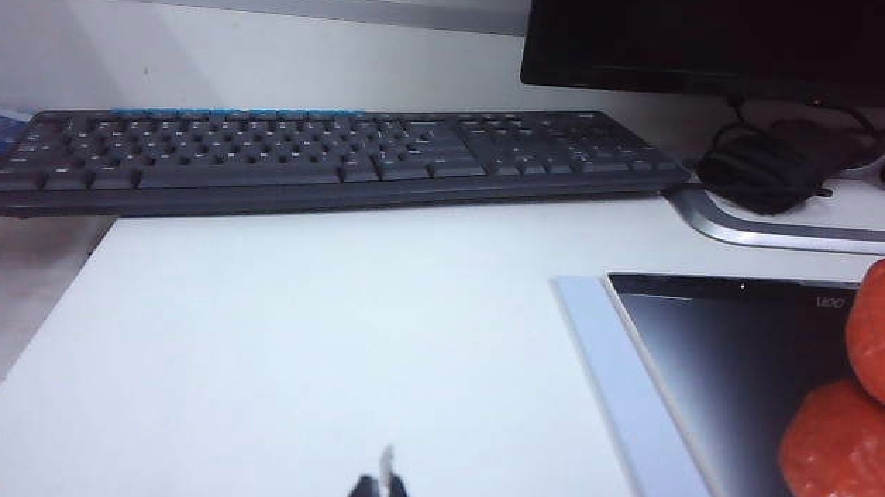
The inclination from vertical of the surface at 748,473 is 89 deg.
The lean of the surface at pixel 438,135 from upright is 90 deg.
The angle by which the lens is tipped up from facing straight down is 60 deg.
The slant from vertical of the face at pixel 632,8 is 2 deg.
